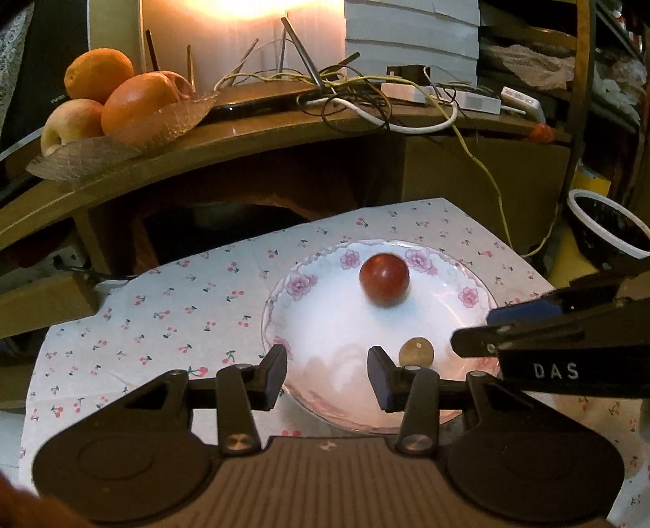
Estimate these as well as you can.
Input: The surface at (x=466, y=71) — depth (m)?
Output: Around 0.606 m.
Input: Does the small tan round fruit near (x=415, y=352) fall at a range of less than 0.093 m from the camera?
Output: No.
Input: I want to know how far the dark red round fruit near (x=384, y=283) is from the small tan round fruit near (x=415, y=352). Measure in m.
Output: Around 0.067 m.
Input: Tell me which of the surface at (x=423, y=150) and the dark red round fruit near (x=384, y=283) sits nearer to the lens.
Output: The dark red round fruit near (x=384, y=283).
Input: How far is the cherry-print cloth near (x=163, y=301) located from the white flowered plate near (x=479, y=297) (m)?
Output: Around 0.302 m.
